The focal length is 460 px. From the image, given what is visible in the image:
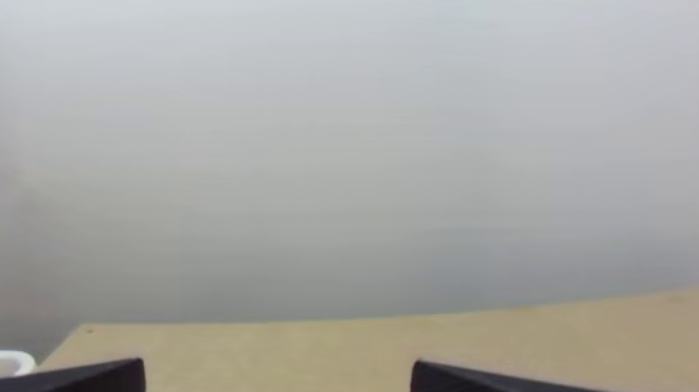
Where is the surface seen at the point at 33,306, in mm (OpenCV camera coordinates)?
(-522, 174, 610)

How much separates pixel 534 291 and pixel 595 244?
0.154 m

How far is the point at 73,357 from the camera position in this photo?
33.8 centimetres

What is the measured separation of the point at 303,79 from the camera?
2.102 feet

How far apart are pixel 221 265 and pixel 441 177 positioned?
36.0cm

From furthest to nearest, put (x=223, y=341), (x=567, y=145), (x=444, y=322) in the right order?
(x=567, y=145) > (x=444, y=322) > (x=223, y=341)

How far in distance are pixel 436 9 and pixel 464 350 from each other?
503mm

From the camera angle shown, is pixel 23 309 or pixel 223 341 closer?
pixel 223 341

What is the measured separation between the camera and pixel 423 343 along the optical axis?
412mm

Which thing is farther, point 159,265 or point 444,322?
point 159,265

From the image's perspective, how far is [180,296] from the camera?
0.648 metres

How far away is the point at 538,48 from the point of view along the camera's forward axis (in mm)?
694

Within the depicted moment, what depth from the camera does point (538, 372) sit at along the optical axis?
1.165ft

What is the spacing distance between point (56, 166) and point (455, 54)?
636 millimetres

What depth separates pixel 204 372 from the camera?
0.339 meters

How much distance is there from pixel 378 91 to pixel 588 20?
0.432m

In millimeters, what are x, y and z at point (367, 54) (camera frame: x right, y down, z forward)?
(32, -208, 651)

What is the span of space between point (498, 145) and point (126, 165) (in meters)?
0.572

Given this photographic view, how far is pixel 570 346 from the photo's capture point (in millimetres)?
404

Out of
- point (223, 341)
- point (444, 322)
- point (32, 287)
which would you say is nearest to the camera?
point (223, 341)

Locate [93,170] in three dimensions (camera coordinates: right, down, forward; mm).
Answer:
(-379, -47, 605)

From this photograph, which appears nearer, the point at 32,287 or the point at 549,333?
the point at 549,333

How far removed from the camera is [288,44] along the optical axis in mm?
631
